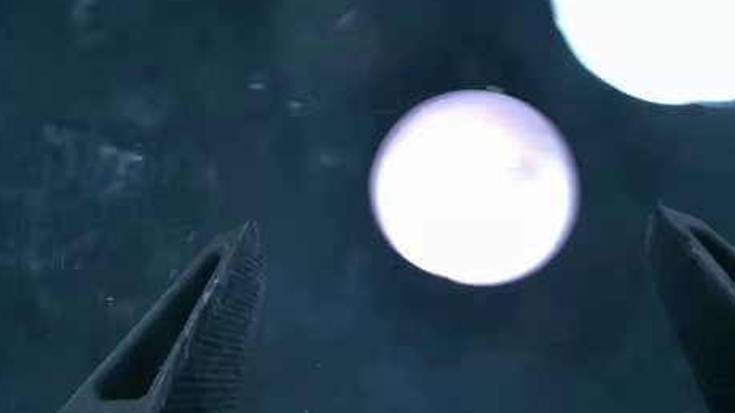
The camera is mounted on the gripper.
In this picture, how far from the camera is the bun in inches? 6.6 inches
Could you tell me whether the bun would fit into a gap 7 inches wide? Yes
